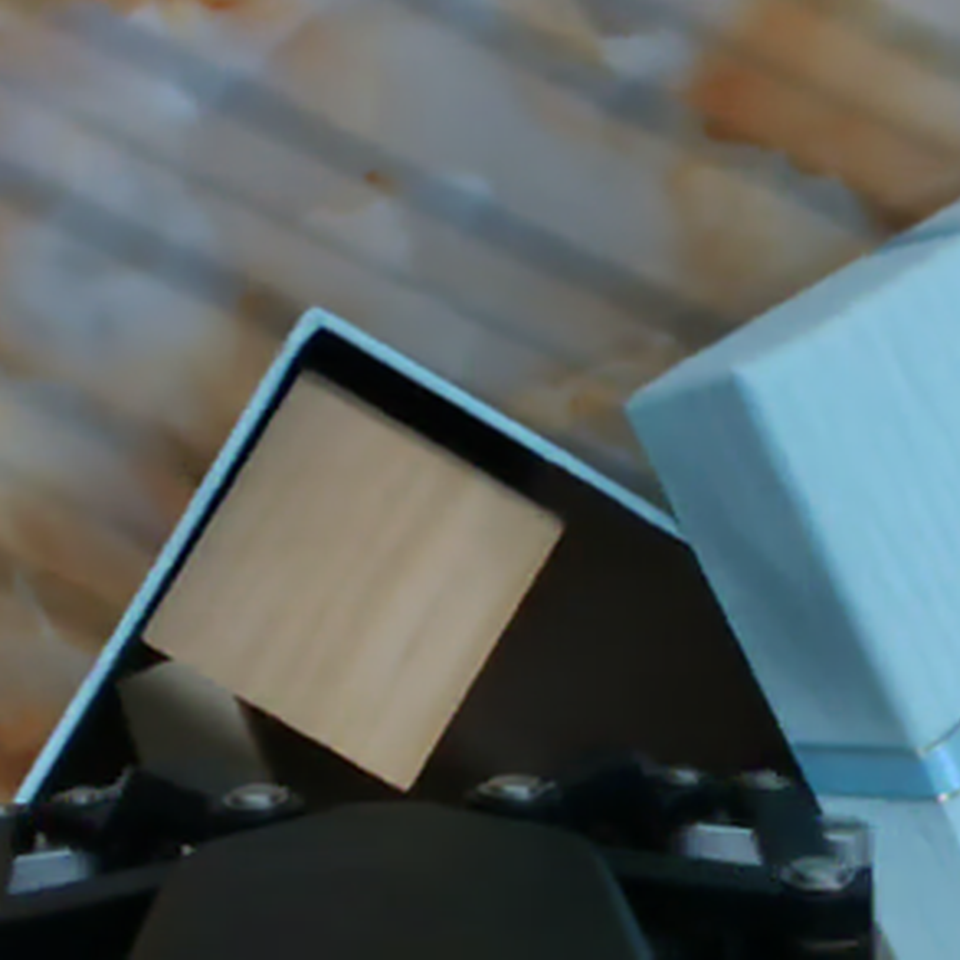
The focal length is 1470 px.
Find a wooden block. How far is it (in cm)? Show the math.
Position in the image: (352, 584)
Edge pixels: (274, 714), (432, 446)
Apparent size = sqrt((432 - 274)^2 + (714 - 446)^2) = 311 px
Real size: about 5.8 cm
Distance = focal length * real size / apparent size = 1470 * 5.8 / 311 = 27.4 cm
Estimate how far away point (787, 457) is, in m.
0.24
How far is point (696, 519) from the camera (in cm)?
26.3
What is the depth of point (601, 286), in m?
0.34
